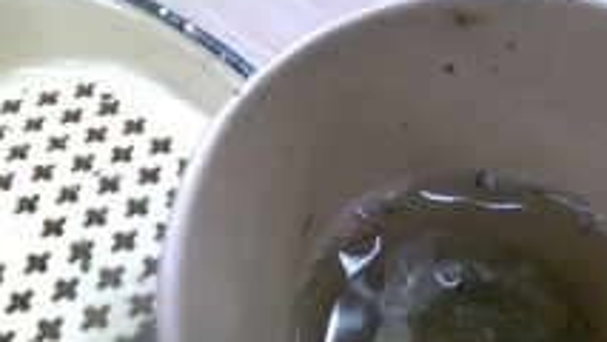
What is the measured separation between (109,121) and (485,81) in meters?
0.129

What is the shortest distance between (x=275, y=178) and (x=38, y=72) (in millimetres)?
147

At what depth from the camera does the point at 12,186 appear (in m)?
0.194

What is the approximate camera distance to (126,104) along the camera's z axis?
20.9 cm

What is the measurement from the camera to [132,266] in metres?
0.171

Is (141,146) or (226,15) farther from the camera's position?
(226,15)

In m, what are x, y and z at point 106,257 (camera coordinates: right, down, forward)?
(-0.051, 0.023, 0.174)

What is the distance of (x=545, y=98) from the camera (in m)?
0.113

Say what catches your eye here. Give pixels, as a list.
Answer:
- brown paper cup (511, 280)

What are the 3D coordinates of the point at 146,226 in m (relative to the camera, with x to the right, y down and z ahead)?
(-0.042, 0.016, 0.179)

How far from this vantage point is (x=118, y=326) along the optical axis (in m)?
0.161

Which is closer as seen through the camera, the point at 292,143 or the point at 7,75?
the point at 292,143

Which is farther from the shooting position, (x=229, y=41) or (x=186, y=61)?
(x=229, y=41)

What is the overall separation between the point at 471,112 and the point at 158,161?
0.104 meters

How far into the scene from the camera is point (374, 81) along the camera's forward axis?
0.374 feet

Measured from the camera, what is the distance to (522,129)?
0.397ft

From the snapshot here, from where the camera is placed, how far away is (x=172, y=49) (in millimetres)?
197

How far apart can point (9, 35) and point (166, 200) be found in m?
0.080
